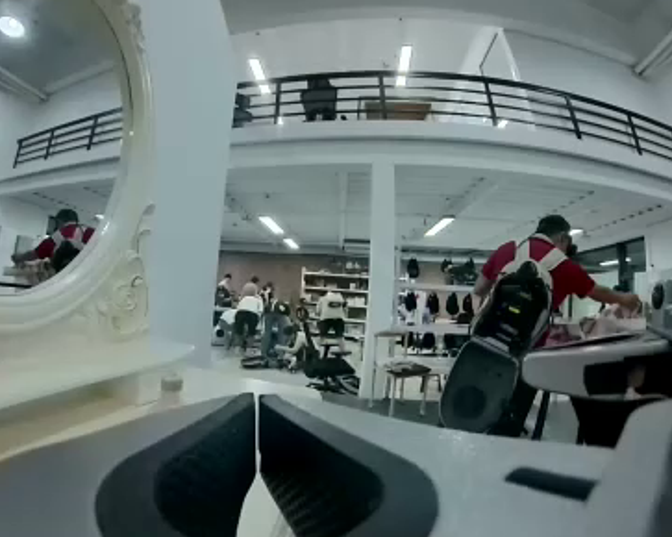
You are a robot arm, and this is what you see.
What's the distance from my viewpoint to pixel [398, 323]?
Answer:
293.8 cm
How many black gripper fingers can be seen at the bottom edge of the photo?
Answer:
Two
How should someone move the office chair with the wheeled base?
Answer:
Roll it gently on its wheels
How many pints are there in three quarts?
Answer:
There are six pints in three quarts.
camera to the spot at [169, 380] distance pls
Answer:
30.6 cm
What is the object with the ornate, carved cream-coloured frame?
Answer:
A mirror
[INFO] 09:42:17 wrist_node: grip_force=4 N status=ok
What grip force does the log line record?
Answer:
4 N
